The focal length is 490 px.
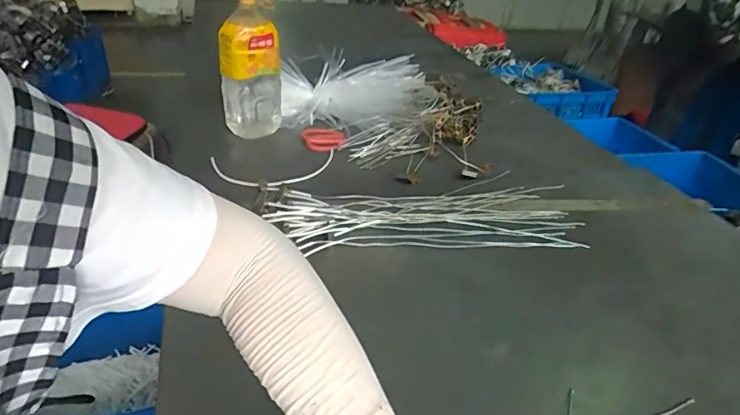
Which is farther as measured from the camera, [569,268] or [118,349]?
[118,349]

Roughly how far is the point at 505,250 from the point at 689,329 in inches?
10.76

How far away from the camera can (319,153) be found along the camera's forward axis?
1.075m

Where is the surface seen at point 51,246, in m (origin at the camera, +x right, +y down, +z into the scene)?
(-0.150, 0.019, 0.231)

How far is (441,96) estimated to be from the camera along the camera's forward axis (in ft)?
3.701

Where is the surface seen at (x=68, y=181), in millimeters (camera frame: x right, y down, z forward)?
(-145, -13, 236)

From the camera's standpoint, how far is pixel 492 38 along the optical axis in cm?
257.5

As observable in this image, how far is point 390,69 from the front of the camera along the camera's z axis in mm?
1199

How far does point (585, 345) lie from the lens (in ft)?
2.100

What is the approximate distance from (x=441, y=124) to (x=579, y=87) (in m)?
1.276

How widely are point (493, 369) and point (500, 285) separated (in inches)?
5.77

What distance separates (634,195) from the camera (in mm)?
1067

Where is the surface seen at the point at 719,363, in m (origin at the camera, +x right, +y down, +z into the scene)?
(0.461, 0.206, 0.648)

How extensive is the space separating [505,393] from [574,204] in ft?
1.694

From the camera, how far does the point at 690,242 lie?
0.882 m

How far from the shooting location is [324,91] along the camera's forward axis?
116.4cm

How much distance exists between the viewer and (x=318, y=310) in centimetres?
33.1

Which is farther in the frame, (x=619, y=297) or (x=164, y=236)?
(x=619, y=297)

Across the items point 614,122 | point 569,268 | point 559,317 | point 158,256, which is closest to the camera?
point 158,256

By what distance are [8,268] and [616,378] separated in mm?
630

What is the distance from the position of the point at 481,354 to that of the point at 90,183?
51.6 centimetres

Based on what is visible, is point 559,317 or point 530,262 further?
point 530,262

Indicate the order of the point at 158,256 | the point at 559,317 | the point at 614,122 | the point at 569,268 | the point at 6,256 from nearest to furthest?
the point at 6,256, the point at 158,256, the point at 559,317, the point at 569,268, the point at 614,122
